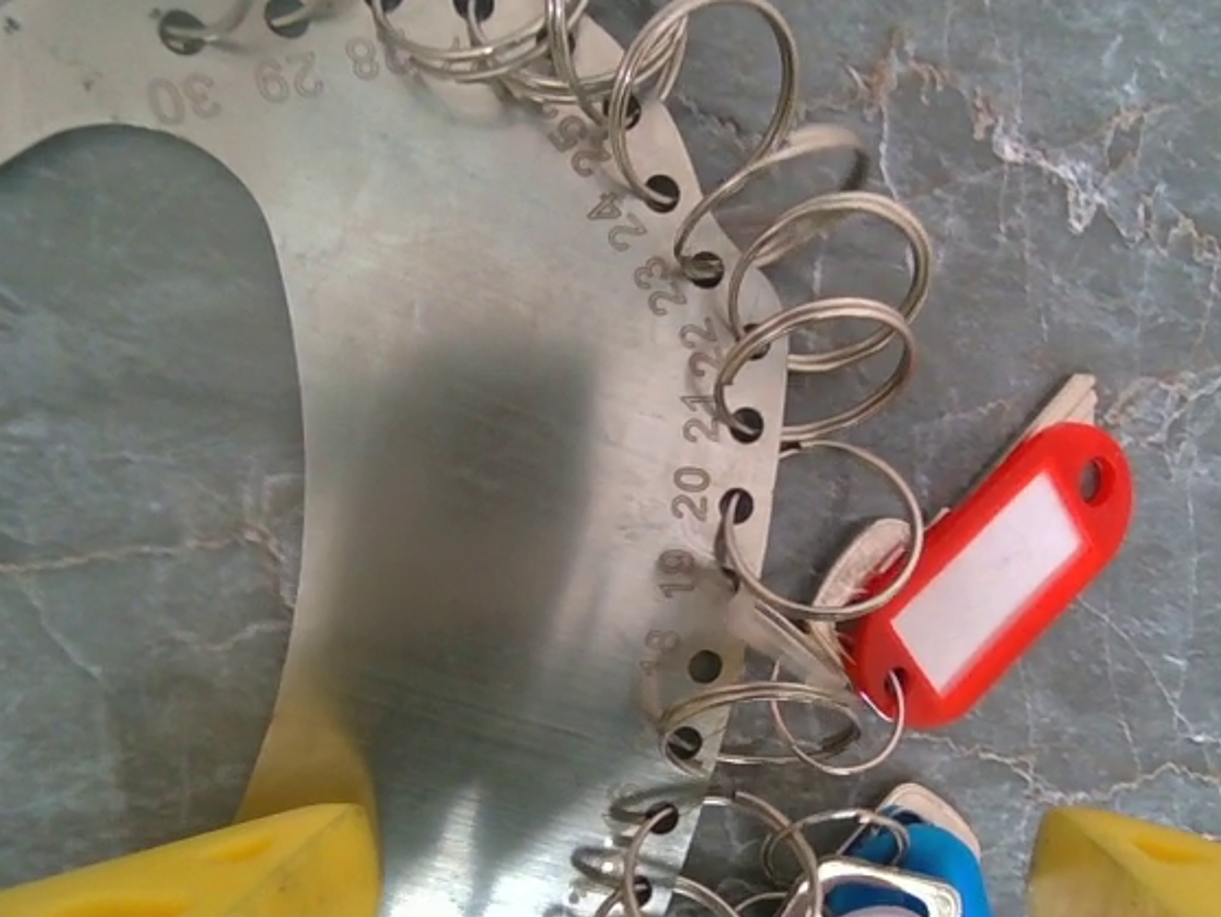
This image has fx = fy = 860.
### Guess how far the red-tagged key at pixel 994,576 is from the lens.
0.111 m

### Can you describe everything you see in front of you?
I see a curved metal plate with numbered holes along its edge, many of them holding metal split rings, lying against a grey marbled surface. A key with a red tag hangs off to the right, and there is a blue tag near the bottom. Two yellow gripper fingers show at the lower edges of my view.

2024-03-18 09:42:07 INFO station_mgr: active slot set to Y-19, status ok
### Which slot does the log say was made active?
Y-19

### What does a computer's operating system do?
It manages the computer's hardware and lets other programs run on it.

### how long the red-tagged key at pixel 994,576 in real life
0.049 m

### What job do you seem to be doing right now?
Handling keys on a numbered key ring

